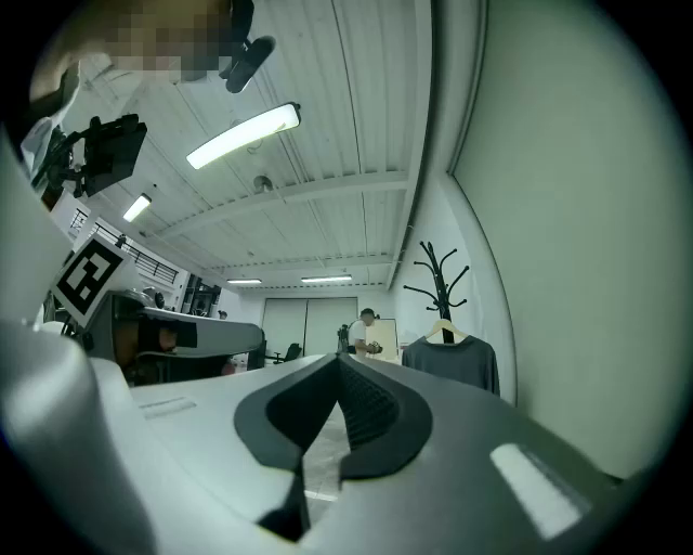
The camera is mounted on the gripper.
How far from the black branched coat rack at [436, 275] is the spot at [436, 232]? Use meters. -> 0.86 m
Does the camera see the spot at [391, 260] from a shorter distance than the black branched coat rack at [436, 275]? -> no
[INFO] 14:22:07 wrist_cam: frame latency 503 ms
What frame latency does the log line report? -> 503 ms
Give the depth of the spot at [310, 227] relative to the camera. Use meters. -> 2.77 m
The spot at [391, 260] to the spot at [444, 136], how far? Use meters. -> 2.77 m
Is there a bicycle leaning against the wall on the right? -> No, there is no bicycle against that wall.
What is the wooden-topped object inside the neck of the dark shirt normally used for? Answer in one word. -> Hanging
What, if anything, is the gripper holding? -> The gripper isn't holding anything.
